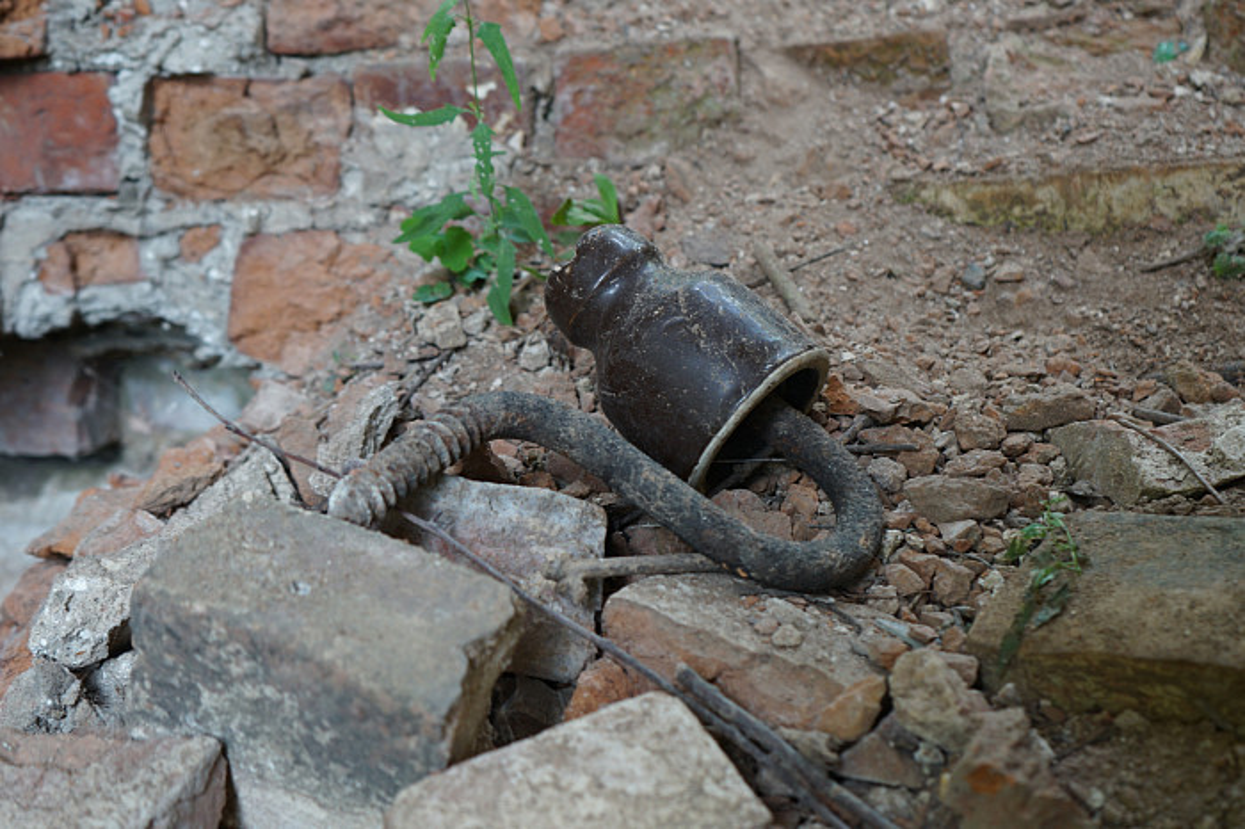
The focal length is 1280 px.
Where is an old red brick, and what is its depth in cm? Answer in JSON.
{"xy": [248, 136], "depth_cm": 81.3}
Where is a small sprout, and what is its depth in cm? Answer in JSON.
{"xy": [1043, 573], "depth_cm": 50.2}
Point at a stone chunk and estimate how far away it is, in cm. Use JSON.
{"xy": [315, 657], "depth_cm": 46.4}
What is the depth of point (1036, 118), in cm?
74.1
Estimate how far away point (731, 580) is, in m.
0.546
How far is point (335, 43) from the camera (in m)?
0.805
